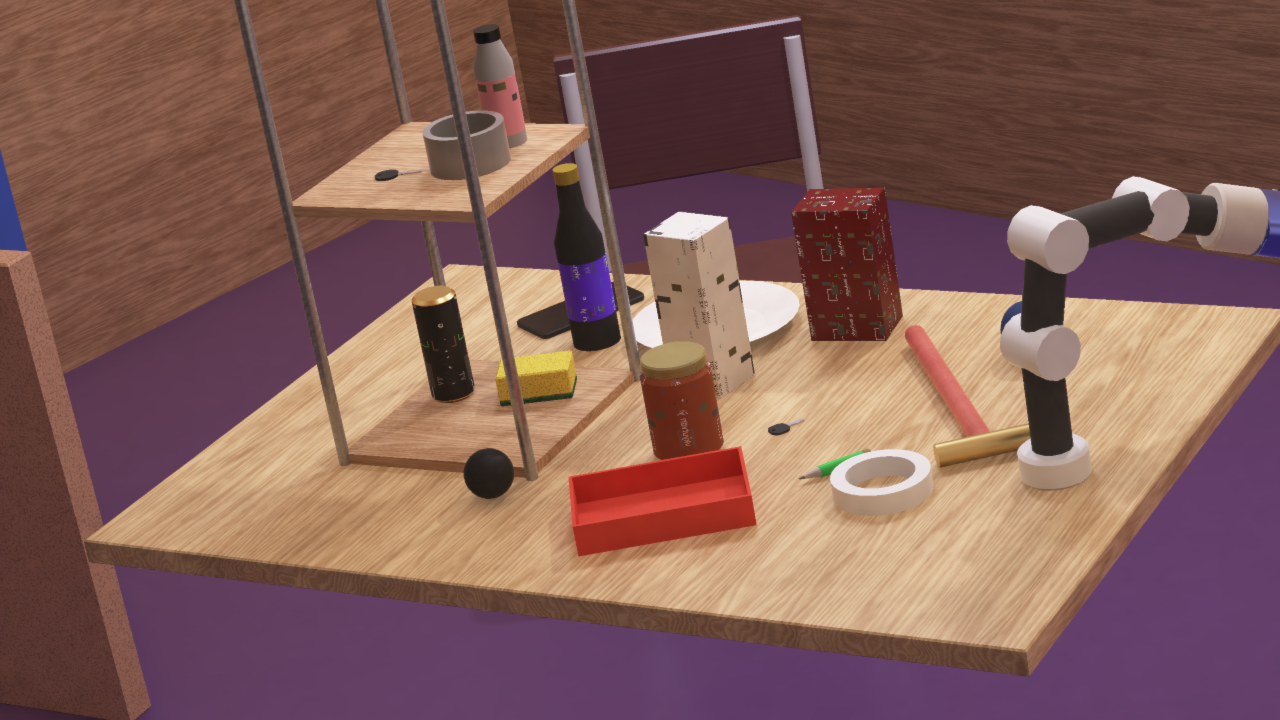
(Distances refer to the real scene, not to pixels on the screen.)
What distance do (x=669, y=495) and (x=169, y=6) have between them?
3.463m

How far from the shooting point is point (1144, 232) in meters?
3.272

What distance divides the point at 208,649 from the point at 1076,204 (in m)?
2.097

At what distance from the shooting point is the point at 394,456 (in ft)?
11.545

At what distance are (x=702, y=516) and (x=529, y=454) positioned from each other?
27.5 centimetres

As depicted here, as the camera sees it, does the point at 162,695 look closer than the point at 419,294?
No

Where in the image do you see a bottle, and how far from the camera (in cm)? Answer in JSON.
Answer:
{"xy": [583, 267], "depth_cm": 369.5}

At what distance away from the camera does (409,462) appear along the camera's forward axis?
3509 mm

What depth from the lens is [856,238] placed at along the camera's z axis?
3574 mm

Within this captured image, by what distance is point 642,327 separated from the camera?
374.2cm

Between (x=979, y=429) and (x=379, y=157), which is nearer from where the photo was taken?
(x=979, y=429)

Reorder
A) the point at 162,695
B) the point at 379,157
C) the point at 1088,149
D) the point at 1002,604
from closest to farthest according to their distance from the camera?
the point at 1002,604, the point at 379,157, the point at 162,695, the point at 1088,149

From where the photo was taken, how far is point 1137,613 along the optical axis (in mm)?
4777

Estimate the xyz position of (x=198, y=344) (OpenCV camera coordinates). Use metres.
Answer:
(-0.943, -0.033, 6.491)

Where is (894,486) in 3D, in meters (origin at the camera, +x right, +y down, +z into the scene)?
(0.269, 0.134, 3.210)

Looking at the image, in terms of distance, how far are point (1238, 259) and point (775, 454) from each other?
9.216 feet

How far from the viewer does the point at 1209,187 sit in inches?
130.49

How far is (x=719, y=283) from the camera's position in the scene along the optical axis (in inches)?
138.40
